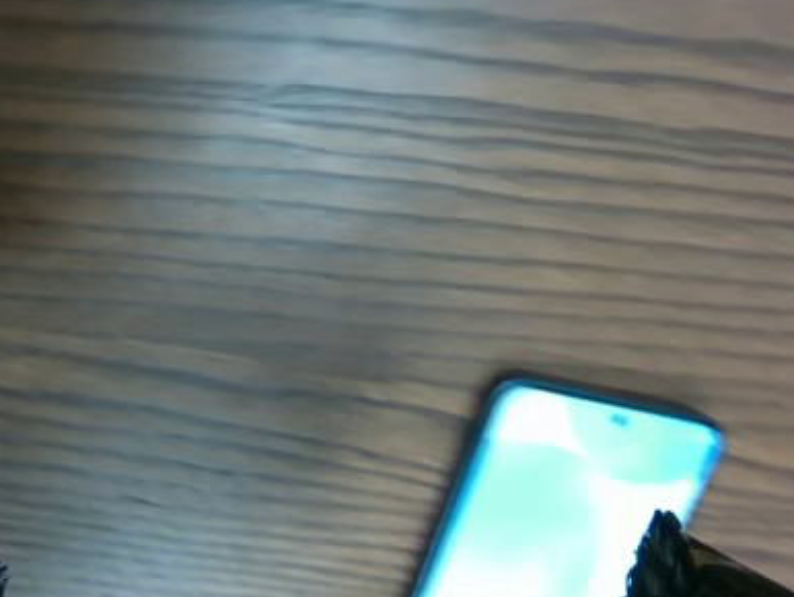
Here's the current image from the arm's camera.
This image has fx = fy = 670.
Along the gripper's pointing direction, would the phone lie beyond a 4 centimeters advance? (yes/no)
Yes
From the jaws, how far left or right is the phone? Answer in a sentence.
To be in line with the phone, the fingertips should slide 7.0 centimeters to the right.
